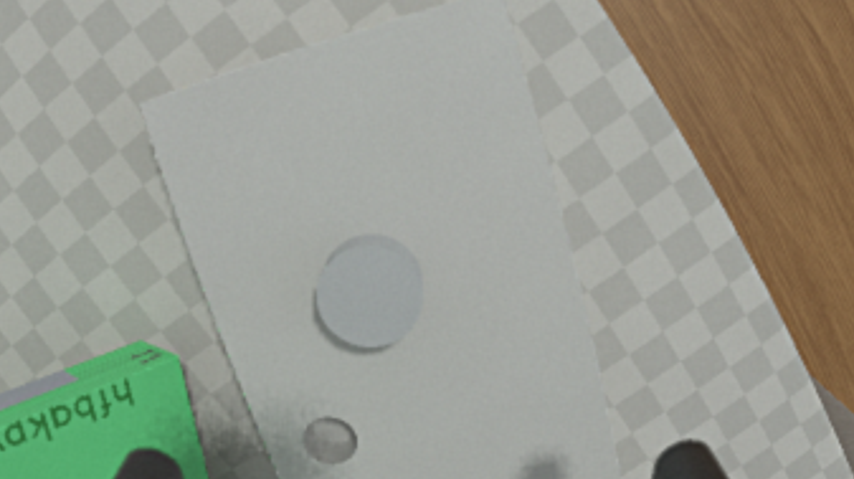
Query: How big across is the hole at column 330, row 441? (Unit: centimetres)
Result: 1.4 centimetres.
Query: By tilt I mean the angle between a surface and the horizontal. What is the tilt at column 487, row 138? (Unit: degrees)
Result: 0°.
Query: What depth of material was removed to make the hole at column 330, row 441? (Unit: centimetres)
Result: 1.2 centimetres.
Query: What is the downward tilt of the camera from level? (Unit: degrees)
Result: 76°.
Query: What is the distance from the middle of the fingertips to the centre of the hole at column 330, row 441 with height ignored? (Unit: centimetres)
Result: 3.3 centimetres.
